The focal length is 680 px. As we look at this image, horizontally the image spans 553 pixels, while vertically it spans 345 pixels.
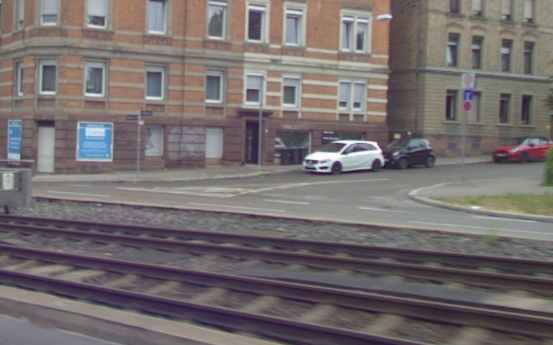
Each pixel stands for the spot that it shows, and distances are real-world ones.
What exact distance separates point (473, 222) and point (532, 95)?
1370 inches

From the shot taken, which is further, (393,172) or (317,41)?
(317,41)

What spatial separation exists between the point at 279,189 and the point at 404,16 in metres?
22.3

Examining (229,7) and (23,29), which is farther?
(229,7)

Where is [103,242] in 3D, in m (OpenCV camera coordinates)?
(-2.89, 1.16, 11.14)

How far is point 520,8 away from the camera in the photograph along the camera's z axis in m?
48.2

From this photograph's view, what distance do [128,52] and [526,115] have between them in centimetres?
2889

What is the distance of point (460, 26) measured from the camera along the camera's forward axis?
149 feet

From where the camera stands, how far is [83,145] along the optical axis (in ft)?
105

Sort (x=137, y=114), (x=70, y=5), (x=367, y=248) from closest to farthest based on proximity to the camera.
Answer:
(x=367, y=248), (x=70, y=5), (x=137, y=114)

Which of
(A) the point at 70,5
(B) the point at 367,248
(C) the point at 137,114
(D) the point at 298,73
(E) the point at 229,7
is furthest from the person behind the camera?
(D) the point at 298,73

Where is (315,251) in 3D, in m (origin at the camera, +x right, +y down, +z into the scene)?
(0.56, 1.19, 10.96)

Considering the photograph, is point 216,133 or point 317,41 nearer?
point 216,133

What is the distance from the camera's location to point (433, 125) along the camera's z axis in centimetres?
4448

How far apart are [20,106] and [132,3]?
7.72 metres

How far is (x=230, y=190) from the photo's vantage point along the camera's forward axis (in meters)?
26.2

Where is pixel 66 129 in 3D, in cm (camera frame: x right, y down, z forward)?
(-1001, -201, 3142)

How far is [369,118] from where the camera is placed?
42.0 meters

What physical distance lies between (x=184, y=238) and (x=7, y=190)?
6943 mm

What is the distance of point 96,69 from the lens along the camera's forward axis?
3281 cm

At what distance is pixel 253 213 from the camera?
16.9 metres

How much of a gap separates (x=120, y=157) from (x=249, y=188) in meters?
8.95

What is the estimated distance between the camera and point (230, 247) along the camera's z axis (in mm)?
11352
